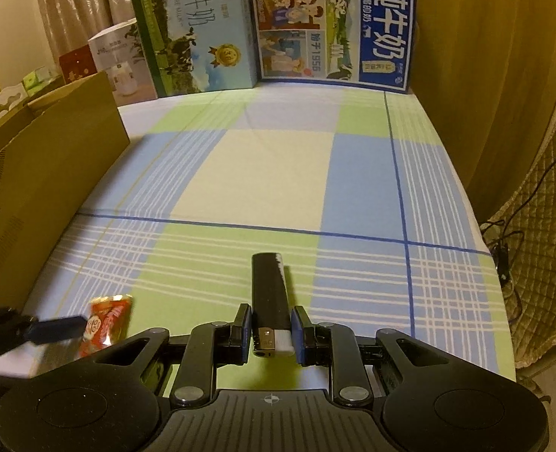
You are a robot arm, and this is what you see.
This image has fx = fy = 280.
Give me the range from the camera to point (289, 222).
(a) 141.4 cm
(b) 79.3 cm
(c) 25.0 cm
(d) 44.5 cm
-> (c)
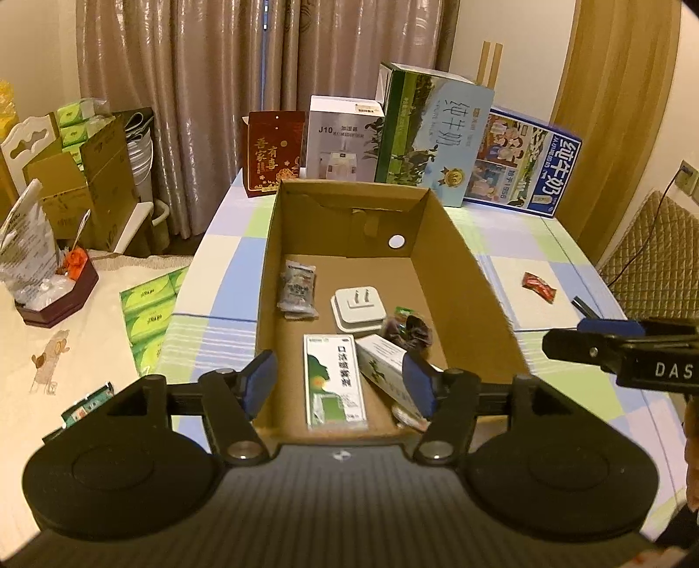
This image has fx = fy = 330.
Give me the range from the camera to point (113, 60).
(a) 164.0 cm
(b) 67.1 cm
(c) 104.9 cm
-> (c)
